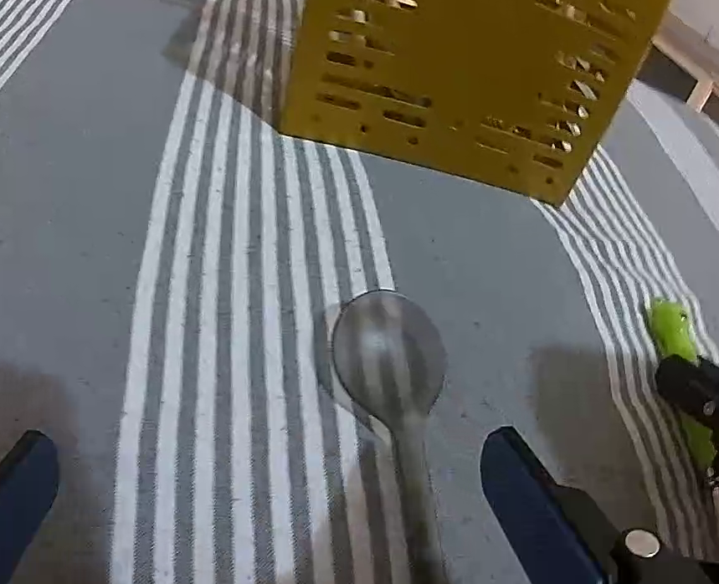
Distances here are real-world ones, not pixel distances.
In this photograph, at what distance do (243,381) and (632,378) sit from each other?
153 mm

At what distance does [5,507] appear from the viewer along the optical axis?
0.238 ft

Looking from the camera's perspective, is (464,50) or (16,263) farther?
(464,50)

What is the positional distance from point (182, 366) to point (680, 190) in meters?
0.354

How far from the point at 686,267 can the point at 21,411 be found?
0.320 m

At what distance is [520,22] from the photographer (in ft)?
0.609

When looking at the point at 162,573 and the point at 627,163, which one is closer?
the point at 162,573

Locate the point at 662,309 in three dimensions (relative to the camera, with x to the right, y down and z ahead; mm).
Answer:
(141, 8, 209)

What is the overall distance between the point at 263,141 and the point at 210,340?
0.350 ft

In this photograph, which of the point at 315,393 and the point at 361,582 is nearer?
the point at 361,582

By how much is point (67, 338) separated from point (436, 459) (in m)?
0.115

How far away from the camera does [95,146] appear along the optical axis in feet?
0.611

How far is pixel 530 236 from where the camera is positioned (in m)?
0.227

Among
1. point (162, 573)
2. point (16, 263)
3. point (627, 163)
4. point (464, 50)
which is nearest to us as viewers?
point (162, 573)

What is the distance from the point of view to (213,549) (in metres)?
0.113

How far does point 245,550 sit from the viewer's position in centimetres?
11.5

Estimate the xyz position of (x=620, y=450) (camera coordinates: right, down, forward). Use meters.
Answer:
(0.098, 0.056, 0.166)

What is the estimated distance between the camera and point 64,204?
0.164 m

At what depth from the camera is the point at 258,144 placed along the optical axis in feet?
0.710

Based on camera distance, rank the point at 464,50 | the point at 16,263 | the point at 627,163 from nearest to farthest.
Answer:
the point at 16,263 < the point at 464,50 < the point at 627,163

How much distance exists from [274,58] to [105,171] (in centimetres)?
13.3

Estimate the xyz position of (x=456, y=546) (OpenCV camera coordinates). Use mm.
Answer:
(29, 70, 130)

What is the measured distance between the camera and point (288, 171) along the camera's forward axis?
8.20 inches
